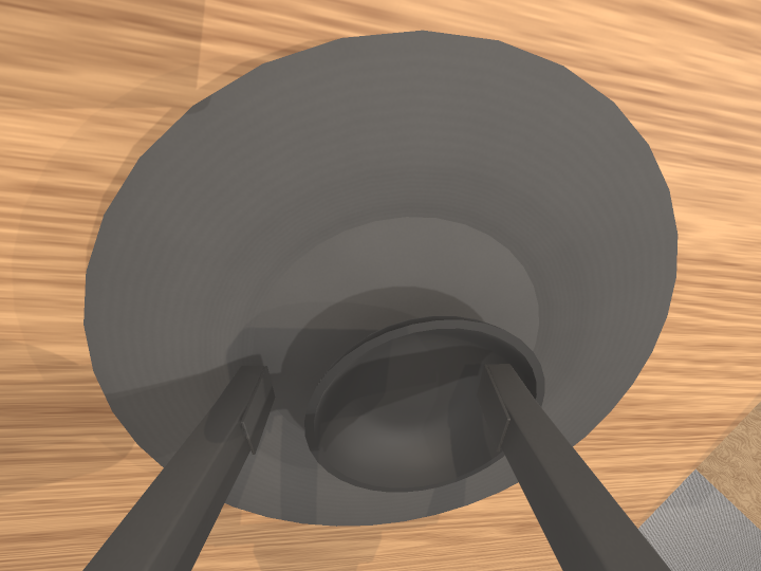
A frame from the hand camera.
The Euclidean distance from the gripper fingertips to the bowl seen at x=413, y=404 is 2.8 centimeters.
Along the gripper's pointing direction, the plate seen at x=373, y=238 lies ahead of the fingertips by 1.3 centimeters.
The sideways correction needed to align the end effector with point x=618, y=182 is 6.9 centimeters right.
